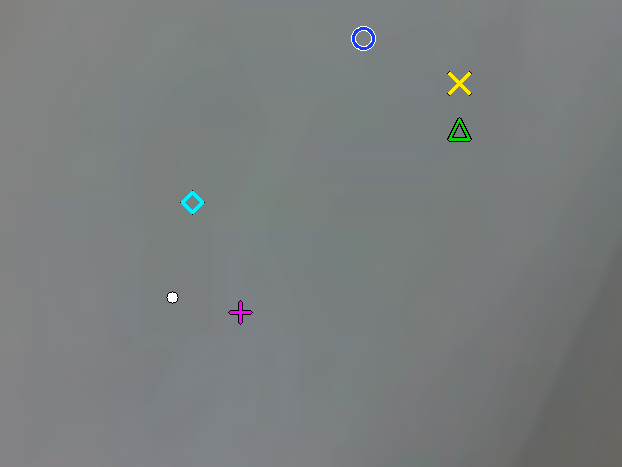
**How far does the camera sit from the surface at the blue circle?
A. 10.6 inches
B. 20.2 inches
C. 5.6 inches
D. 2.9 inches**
B

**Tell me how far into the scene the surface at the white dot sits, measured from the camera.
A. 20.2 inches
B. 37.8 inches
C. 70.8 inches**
A

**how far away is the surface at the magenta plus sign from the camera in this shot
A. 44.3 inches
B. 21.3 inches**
B

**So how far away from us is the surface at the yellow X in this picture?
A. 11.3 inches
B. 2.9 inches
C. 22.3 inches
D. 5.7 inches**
C

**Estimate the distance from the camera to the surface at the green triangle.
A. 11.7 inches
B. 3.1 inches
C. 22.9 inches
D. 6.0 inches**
C

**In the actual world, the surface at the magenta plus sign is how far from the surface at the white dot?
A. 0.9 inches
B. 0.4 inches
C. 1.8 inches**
C

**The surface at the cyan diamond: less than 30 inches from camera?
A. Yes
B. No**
A

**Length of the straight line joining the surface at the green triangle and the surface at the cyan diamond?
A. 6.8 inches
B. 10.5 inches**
A

